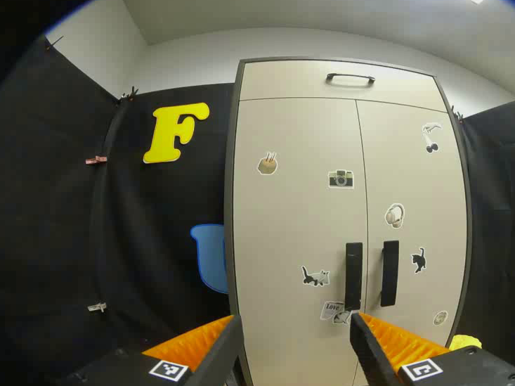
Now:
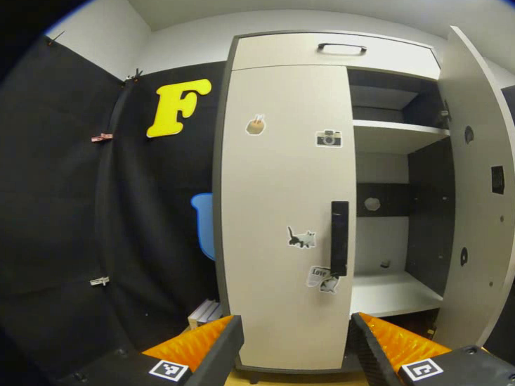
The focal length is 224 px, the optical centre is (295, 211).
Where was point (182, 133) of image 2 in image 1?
[180, 160]
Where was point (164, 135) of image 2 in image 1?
[161, 161]
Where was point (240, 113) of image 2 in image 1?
[251, 149]
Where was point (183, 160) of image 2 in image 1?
[181, 190]
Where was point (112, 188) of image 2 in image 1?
[108, 213]
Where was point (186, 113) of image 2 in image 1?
[184, 139]
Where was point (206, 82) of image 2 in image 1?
[204, 106]
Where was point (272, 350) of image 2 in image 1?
[285, 374]
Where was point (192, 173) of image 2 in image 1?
[191, 203]
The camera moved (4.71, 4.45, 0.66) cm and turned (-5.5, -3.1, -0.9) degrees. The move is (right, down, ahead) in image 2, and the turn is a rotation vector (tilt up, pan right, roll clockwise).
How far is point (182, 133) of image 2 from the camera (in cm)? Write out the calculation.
Match in image 1: (180, 160)
Lens distortion: too large to triangulate
Estimated depth ≈ 78.8 cm
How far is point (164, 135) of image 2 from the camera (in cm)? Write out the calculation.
Match in image 1: (161, 161)
Lens distortion: too large to triangulate
Estimated depth ≈ 77.8 cm
